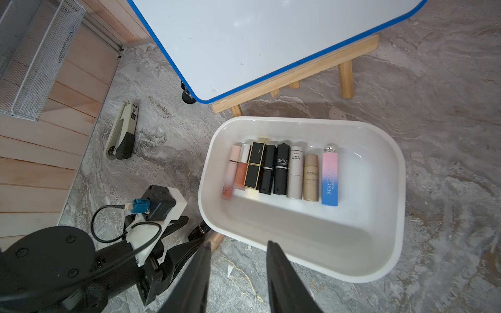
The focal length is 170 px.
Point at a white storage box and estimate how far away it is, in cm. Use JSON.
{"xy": [345, 239], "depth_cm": 22.9}
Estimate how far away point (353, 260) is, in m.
0.20
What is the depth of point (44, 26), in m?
0.45
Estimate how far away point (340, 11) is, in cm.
19.5
